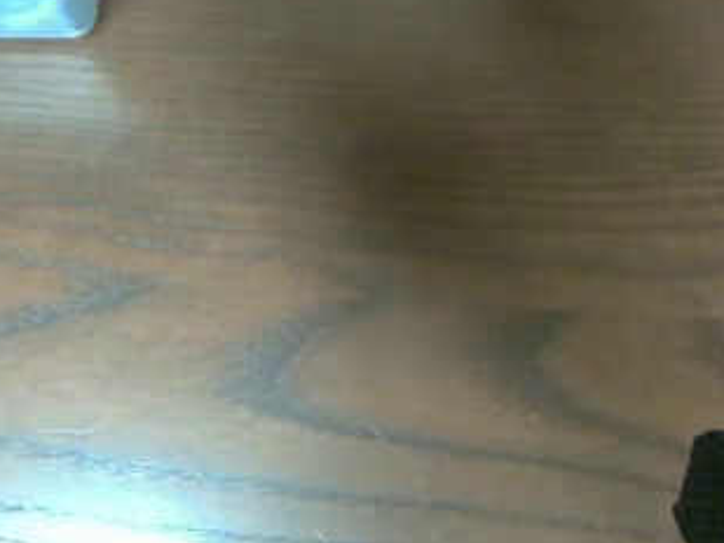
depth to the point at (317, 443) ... 28 cm.
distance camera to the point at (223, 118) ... 29 cm.
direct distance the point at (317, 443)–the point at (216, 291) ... 7 cm.
